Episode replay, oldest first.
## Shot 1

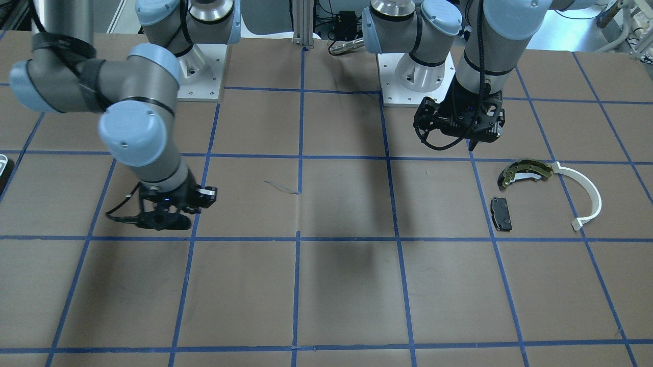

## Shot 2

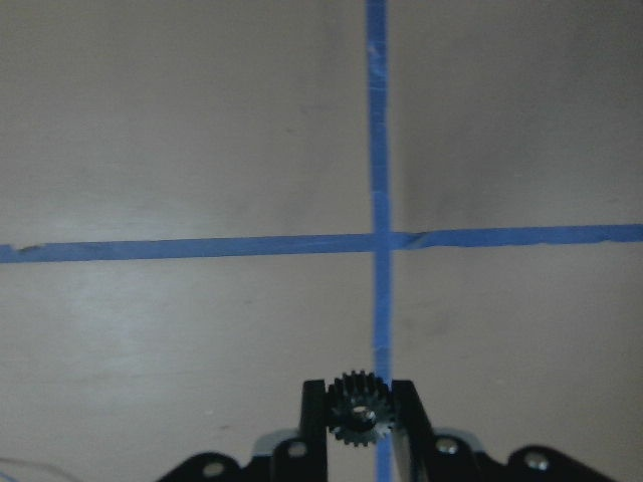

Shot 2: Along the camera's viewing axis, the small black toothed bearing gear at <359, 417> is 13.6 centimeters out.
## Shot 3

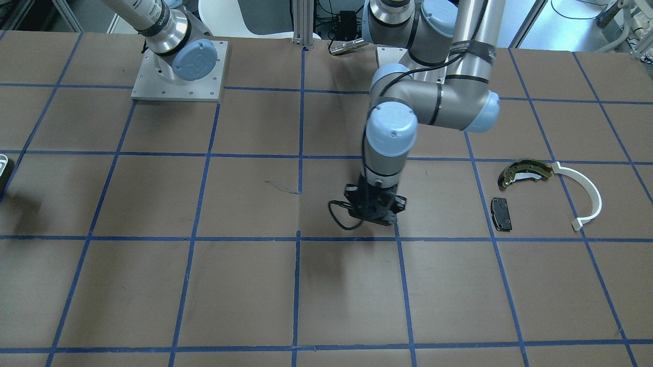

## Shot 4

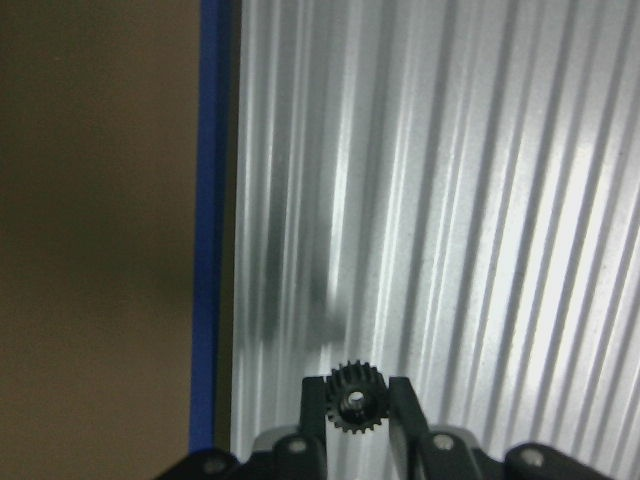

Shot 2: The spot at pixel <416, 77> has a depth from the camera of 22.8 centimeters.
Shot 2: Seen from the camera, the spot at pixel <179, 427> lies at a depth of 27.3 centimeters.
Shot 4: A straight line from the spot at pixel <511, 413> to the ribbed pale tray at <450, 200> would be 10.2 centimeters long.
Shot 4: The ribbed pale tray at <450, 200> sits 17.7 centimeters from the camera.
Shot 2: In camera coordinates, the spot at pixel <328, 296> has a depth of 25.6 centimeters.
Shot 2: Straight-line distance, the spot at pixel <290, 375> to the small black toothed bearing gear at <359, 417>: 13.7 centimeters.
